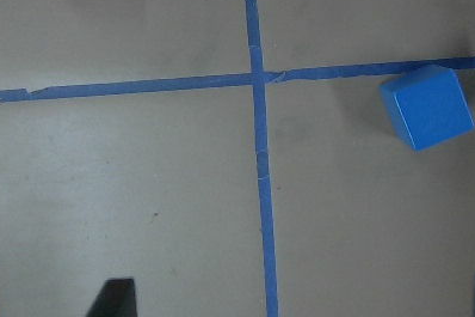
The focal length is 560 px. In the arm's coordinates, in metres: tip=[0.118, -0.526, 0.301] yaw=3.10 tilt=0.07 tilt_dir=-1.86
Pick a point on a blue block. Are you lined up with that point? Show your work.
Blue block: pixel (426, 104)
Spot straight below the gripper: (270, 141)
Offset right in the image ≈ 0.116 m
Offset up in the image ≈ 0.032 m
Image right, in the arm's axes = (cos(yaw), sin(yaw)) = (cos(3.10), sin(3.10)) = (-0.999, 0.042)
Image up, in the arm's axes = (-sin(yaw), cos(yaw)) = (-0.042, -0.999)
Move = offset right · image right + offset up · image up = 0.116 · (-0.999, 0.042) + 0.032 · (-0.042, -0.999) = (-0.117, -0.027) m
Target = tip + move = (0.118, -0.526) + (-0.117, -0.027) = (0.001, -0.553) m
Distance to move = √((-0.117)² + (-0.027)²) = 0.120 m
Lined up (within 0.02 m)? 0.120 ≥ 0.02, so no
